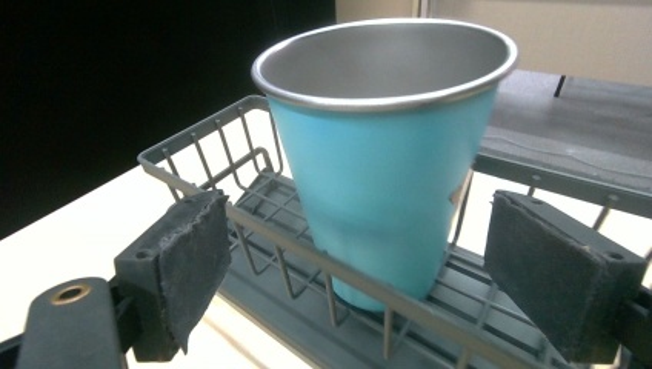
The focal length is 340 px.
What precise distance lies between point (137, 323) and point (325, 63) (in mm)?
126

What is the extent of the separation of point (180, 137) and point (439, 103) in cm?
16.4

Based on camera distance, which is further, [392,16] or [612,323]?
[392,16]

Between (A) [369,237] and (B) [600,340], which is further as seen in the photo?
(A) [369,237]

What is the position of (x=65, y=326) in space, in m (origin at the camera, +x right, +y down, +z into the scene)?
(-0.040, 0.022, 0.052)

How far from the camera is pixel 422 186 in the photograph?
108 mm

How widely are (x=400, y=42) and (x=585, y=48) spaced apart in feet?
4.599

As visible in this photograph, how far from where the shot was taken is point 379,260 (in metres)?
0.134

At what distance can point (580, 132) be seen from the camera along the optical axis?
152.8 centimetres

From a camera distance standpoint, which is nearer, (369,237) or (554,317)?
(554,317)

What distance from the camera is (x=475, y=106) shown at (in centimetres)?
9.8

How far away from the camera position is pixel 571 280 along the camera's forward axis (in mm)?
67

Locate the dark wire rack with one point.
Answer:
(231, 208)

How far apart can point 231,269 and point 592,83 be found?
93.97 inches

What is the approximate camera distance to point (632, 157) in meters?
1.359

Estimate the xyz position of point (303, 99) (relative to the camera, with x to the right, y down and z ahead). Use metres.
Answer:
(-0.006, -0.024, 0.096)

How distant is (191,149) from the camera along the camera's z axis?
1.288 feet

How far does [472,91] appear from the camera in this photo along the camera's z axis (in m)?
0.091
